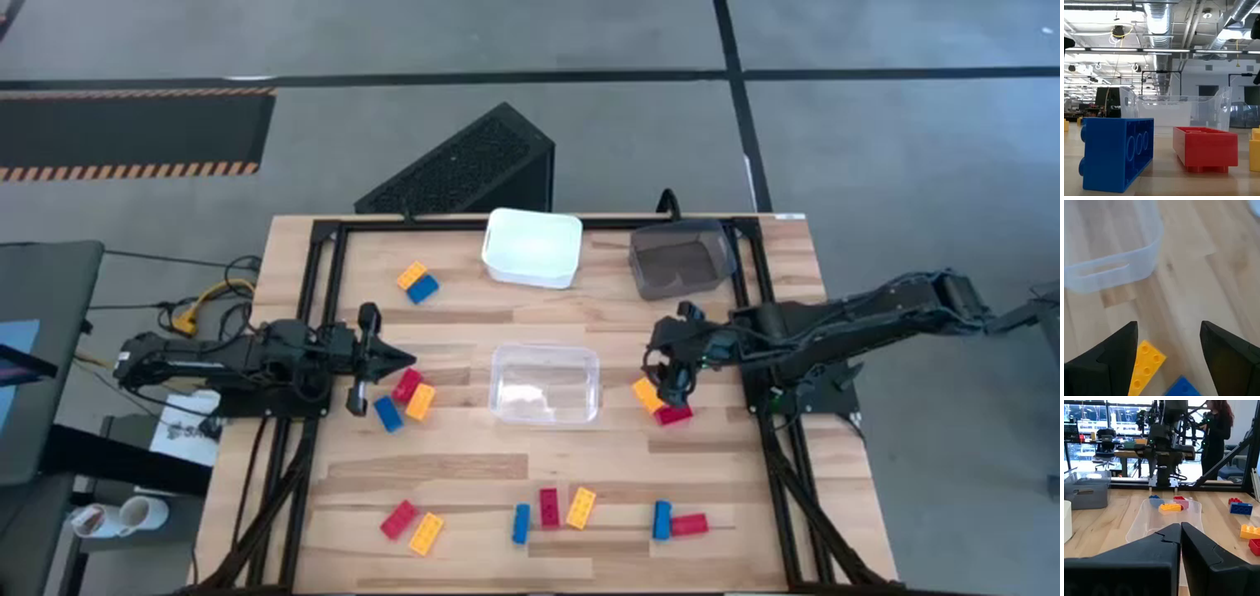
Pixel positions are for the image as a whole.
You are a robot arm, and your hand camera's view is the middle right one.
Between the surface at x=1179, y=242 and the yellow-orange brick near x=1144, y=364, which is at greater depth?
The surface at x=1179, y=242 is deeper.
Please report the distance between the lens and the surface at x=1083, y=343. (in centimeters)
It's roughly 21.1 centimeters from the lens.
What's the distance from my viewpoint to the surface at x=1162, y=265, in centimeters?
It's about 24.4 centimeters away.
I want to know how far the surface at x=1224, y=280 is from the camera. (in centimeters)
Roughly 24.0 centimeters.
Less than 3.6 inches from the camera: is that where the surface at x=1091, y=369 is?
yes
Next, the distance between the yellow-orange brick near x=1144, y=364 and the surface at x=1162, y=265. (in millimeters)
Roughly 130 millimeters in a straight line.
